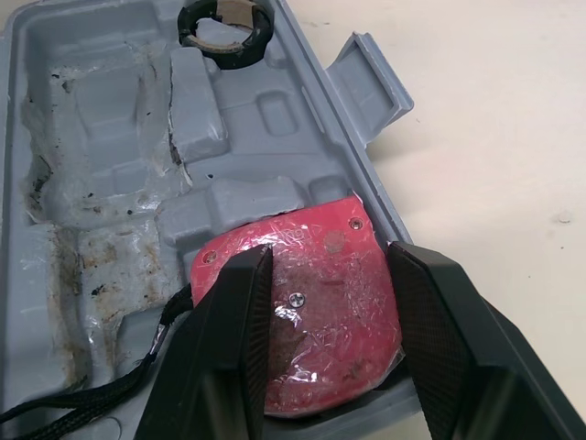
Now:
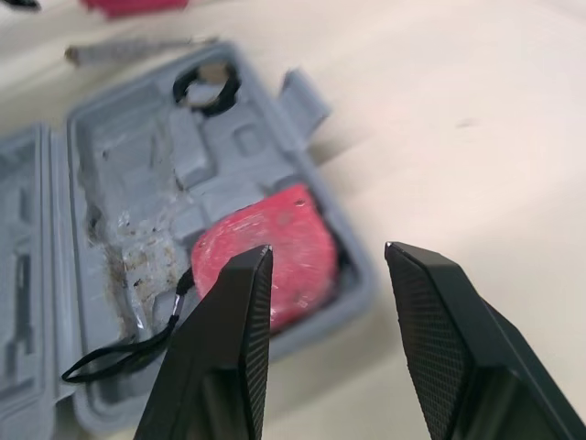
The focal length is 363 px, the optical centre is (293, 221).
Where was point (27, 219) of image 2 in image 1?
out of view
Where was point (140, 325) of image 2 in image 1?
[96, 361]
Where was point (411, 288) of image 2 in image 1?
on the gripper
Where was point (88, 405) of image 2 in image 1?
out of view
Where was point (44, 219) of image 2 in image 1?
out of view
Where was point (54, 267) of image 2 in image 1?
out of view
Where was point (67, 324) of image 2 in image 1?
out of view
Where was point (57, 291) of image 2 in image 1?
out of view
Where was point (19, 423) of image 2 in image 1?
out of view
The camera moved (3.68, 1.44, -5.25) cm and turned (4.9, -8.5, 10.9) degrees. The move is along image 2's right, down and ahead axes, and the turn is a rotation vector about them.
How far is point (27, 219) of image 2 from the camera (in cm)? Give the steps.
Match in image 1: out of view, so can't triangulate
Depth ≈ 21.3 cm
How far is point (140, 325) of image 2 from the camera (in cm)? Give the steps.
Match in image 1: (96, 361)
Lens distortion: small
Without the rotation = (96, 361) rotated by (-4.9, 8.5, -10.9) degrees = (186, 417)
Parallax in y = 417 - 325 = 92 px
Pixels from centre = 417 - 221 = 196 px
Depth = (focal length * move down - pixels from centre * move ahead) / parallax = (363 * 1.44 - 196 * (-5.25)) / 92 = (522.72 - (-1029)) / 92 = 1551.72 / 92 = 16.9 cm
